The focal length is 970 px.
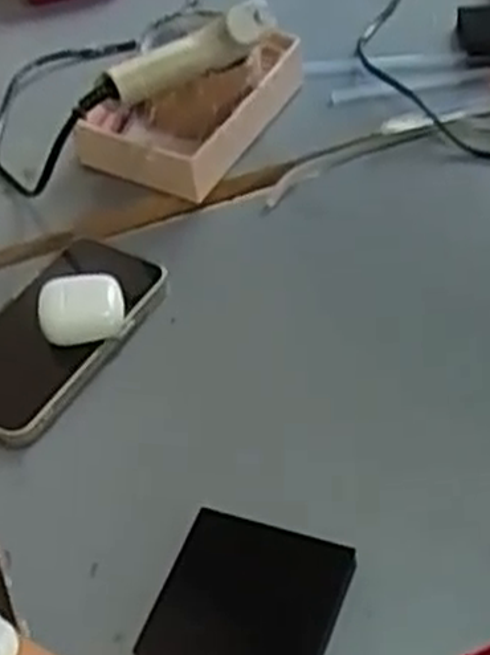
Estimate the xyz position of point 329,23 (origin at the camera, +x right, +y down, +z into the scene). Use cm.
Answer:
(7.7, -26.9, 89.8)

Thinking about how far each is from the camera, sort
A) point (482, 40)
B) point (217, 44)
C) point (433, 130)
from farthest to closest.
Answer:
1. point (482, 40)
2. point (433, 130)
3. point (217, 44)

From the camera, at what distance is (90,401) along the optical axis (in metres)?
0.65

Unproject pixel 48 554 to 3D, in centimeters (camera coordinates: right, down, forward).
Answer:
(-13.0, 15.2, 65.5)

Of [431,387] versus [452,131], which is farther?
[452,131]

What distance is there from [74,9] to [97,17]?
0.108 feet

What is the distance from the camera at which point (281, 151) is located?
0.72 m

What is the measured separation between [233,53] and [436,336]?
0.23 m

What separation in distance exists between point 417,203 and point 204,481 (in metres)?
0.25

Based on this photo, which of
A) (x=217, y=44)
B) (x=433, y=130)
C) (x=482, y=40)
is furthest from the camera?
(x=482, y=40)

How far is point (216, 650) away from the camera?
1.500 ft

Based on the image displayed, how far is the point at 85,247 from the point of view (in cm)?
65.4

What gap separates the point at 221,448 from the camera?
2.133 ft

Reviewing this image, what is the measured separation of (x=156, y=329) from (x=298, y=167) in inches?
6.62

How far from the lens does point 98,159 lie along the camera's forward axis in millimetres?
697

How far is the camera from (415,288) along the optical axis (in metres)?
0.68

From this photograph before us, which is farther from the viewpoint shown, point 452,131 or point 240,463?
point 452,131

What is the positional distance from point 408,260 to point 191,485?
0.22m

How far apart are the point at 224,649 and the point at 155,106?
1.283 ft

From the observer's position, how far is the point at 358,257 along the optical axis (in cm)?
69.0

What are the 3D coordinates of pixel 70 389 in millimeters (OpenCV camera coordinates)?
(-99, 37, 576)

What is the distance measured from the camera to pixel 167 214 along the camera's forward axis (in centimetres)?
70.5

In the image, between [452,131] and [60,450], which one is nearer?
[60,450]
